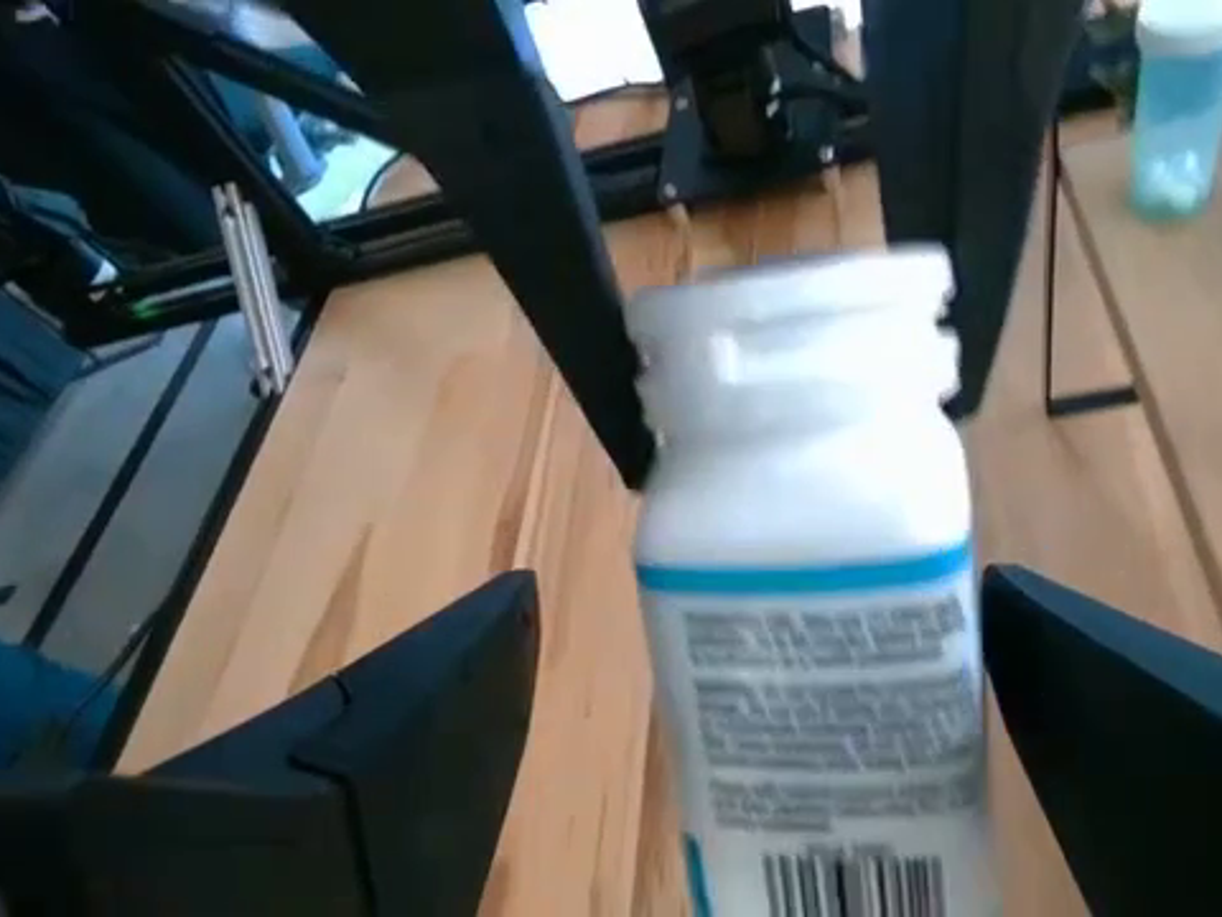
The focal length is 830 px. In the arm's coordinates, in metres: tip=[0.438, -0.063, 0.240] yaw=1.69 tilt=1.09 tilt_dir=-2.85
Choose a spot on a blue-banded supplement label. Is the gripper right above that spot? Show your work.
Blue-banded supplement label: pixel (815, 658)
Going straight down, the gripper lands at: (773, 601)
Offset right in the picture ~ 0.008 m
Offset up in the picture ~ -0.019 m
Picture right, in the arm's axes = (cos(yaw), sin(yaw)) = (cos(1.69), sin(1.69)) = (-0.119, 0.993)
Picture up, in the arm's axes = (-sin(yaw), cos(yaw)) = (-0.993, -0.119)
Move = offset right * picture right + offset up * picture up = 0.008 * (-0.119, 0.993) + (-0.019) * (-0.993, -0.119) = (0.018, 0.010) m
Target = tip + move = (0.438, -0.063) + (0.018, 0.010) = (0.456, -0.053) m
Distance to move = sqrt(0.018**2 + 0.010**2) = 0.021 m
Lined up (within 0.02 m)? 0.021 >= 0.02, so no
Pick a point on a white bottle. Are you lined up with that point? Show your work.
White bottle: pixel (805, 531)
Going straight down, the gripper lands at: (773, 601)
Offset right in the picture ~ 0.010 m
Offset up in the picture ~ -0.011 m (measured parallel to the ground, though from here the point appears above the landing spot)
Picture right, in the arm's axes = (cos(yaw), sin(yaw)) = (cos(1.69), sin(1.69)) = (-0.119, 0.993)
Picture up, in the arm's axes = (-sin(yaw), cos(yaw)) = (-0.993, -0.119)
Move = offset right * picture right + offset up * picture up = 0.010 * (-0.119, 0.993) + (-0.011) * (-0.993, -0.119) = (0.010, 0.011) m
Target = tip + move = (0.438, -0.063) + (0.010, 0.011) = (0.448, -0.052) m
Distance to move = sqrt(0.010**2 + 0.011**2) = 0.015 m
Lined up (within 0.02 m)? 0.015 < 0.02, so yes
